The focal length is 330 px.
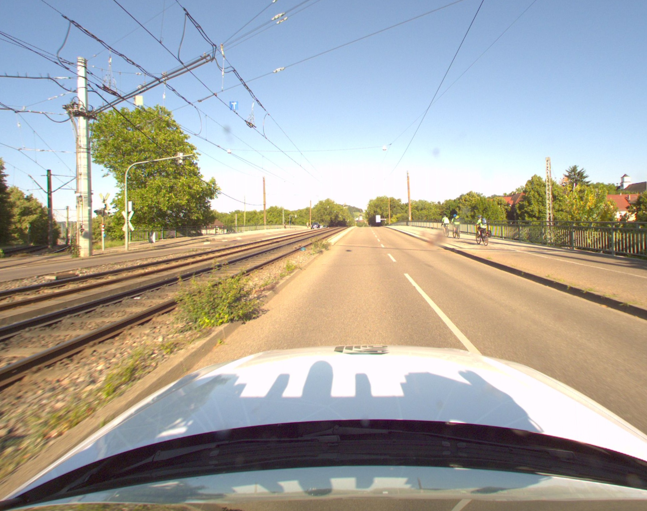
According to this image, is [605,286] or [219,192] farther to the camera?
[219,192]

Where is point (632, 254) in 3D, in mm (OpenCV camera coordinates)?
(10518, -15, 10113)

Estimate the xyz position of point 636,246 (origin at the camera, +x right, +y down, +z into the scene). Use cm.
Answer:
(1031, -25, 973)

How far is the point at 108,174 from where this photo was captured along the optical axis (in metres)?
36.6

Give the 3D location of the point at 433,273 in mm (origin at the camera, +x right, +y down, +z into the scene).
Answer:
(3318, 540, 9549)

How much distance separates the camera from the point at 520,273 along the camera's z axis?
8811mm

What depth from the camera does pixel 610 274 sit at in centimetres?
755

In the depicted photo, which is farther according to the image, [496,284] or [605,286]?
[496,284]

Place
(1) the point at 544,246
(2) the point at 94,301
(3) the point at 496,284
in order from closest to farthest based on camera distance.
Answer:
(2) the point at 94,301 < (3) the point at 496,284 < (1) the point at 544,246

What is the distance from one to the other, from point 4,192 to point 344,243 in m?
39.2

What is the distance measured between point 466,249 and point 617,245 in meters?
5.59

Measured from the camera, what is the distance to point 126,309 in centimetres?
661

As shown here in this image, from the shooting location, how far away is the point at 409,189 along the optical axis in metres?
65.3

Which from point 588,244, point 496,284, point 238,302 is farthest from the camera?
point 588,244

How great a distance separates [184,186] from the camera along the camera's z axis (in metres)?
34.5

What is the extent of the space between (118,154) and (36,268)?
22.6 metres

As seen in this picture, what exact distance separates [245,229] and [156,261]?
143ft

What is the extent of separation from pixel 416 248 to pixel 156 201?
84.2 feet

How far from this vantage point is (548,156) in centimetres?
3097

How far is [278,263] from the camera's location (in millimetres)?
12469

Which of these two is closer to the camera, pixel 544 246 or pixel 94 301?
pixel 94 301

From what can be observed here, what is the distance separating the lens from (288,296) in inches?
286

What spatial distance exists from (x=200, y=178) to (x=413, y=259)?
2931 cm
